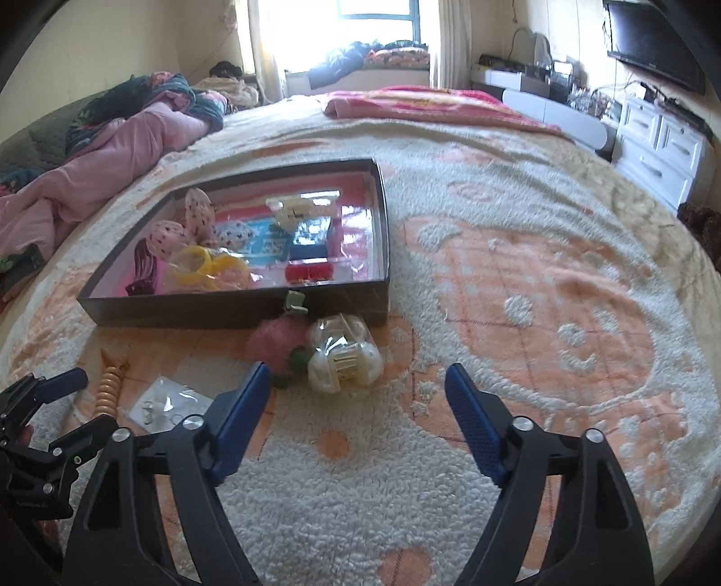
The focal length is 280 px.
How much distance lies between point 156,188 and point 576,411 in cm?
73.9

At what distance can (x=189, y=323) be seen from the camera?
0.179 metres

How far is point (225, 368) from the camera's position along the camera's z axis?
0.159 metres

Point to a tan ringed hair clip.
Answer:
[109,390]

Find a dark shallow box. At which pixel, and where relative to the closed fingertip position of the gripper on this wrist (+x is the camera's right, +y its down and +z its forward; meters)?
(235, 311), offset (-0.080, -0.026, 0.038)

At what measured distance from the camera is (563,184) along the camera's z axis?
321 mm

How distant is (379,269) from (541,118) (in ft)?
6.516

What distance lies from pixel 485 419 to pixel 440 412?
6.2 cm

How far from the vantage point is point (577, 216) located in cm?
25.1

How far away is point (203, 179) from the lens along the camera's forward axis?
17.47 inches

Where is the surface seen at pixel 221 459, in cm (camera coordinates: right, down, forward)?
(-3.8, 4.5, 6.1)

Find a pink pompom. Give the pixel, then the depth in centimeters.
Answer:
(275, 345), 14.1 centimeters

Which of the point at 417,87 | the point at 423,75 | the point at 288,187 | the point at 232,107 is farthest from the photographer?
the point at 423,75

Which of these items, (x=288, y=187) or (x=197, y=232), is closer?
(x=197, y=232)

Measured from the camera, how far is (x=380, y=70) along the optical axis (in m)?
1.984

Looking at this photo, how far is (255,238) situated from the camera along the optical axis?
0.257 meters

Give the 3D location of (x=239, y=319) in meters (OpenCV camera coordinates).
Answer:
(-0.079, 0.016, 0.174)

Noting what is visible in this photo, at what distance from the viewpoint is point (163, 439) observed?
0.194ft

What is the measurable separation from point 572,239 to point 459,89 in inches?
108.66

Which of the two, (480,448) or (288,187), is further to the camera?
(288,187)

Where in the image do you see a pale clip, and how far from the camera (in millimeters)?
(345,361), 130 millimeters
